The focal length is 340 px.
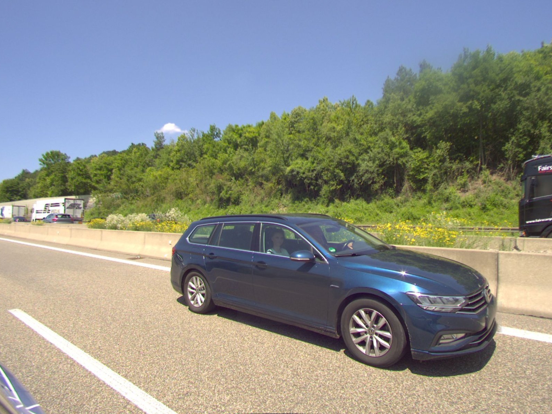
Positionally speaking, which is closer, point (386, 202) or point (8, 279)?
point (8, 279)

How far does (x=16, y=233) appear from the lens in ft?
75.6

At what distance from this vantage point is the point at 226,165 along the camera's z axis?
5577 cm

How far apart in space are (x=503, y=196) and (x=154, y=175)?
201 ft

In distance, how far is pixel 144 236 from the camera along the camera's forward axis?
11.9 m

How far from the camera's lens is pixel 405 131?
119 ft

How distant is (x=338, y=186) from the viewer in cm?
3908

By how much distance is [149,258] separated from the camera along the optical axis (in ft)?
36.9

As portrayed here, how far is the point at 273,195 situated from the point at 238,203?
6.80 m

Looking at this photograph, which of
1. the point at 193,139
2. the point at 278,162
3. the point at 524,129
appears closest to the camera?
the point at 524,129

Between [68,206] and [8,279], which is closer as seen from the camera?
[8,279]

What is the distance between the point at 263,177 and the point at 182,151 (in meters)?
28.1

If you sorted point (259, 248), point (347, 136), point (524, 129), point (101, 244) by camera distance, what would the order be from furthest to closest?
point (347, 136) → point (524, 129) → point (101, 244) → point (259, 248)

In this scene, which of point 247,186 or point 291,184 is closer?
point 291,184

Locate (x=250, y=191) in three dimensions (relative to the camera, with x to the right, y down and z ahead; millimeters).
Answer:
(-3577, -2073, 48999)

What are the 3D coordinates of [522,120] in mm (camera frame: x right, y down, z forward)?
(20820, -7087, 28980)

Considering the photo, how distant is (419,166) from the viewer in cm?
3285

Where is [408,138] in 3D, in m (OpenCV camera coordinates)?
(14.27, -7.16, 36.88)

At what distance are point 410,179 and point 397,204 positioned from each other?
3.15 metres

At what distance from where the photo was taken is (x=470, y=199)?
96.1 feet

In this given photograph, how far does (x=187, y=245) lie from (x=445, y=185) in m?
33.1

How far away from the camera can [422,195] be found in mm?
33121

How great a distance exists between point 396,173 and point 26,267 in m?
33.1
